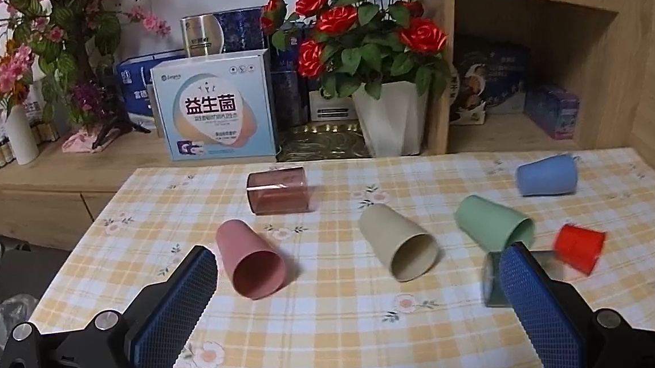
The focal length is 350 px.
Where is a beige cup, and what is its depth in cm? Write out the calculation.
Pixel: (379, 228)
Edge pixels: (369, 206), (426, 272)
Span in the image = sqrt((426 - 369)^2 + (272 - 206)^2) = 87 px
True span ≈ 11.8 cm
Depth = focal length * true span / span in the image = 350 * 11.8 / 87 = 47.5 cm
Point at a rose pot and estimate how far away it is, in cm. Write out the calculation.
Pixel: (391, 120)
Edge pixels: (359, 122), (425, 116)
Span in the image = sqrt((425 - 359)^2 + (122 - 116)^2) = 66 px
True span ≈ 13.5 cm
Depth = focal length * true span / span in the image = 350 * 13.5 / 66 = 71.6 cm
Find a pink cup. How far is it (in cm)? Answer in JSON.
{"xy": [255, 269], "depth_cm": 42.9}
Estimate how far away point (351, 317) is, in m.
0.38
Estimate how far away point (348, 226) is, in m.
0.53
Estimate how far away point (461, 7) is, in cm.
90.4
